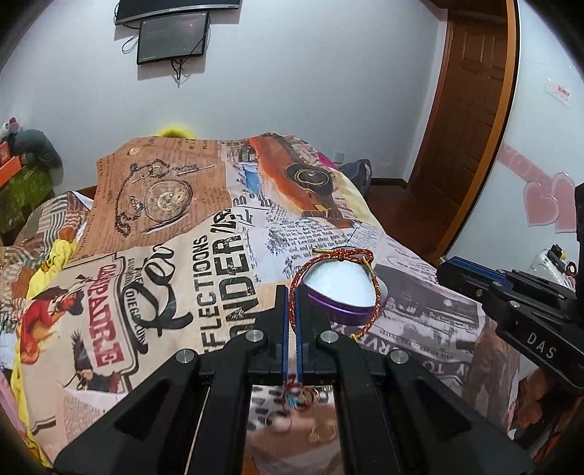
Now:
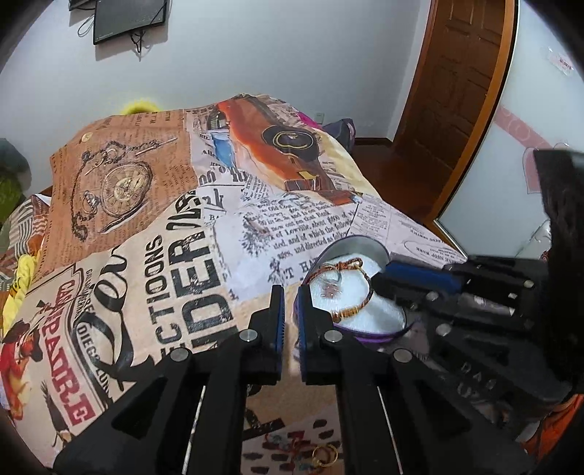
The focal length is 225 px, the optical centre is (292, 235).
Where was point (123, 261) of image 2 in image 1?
[170, 252]
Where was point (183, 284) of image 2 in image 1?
[222, 267]
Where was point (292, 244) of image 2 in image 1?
[302, 250]
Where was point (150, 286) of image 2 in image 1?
[197, 266]
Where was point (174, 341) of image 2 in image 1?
[210, 304]
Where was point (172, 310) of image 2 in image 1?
[212, 283]
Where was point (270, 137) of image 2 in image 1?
[292, 173]
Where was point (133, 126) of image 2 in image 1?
[175, 148]
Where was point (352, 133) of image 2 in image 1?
[368, 174]
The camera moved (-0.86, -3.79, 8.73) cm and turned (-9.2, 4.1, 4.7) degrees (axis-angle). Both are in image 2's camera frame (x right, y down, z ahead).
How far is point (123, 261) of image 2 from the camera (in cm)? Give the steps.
Match in image 1: (170, 252)
Lens distortion: too large to triangulate
Depth by eye: about 20.9 cm
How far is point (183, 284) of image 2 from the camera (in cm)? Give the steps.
Match in image 1: (222, 267)
Lens distortion: too large to triangulate
Depth by eye: about 17.6 cm
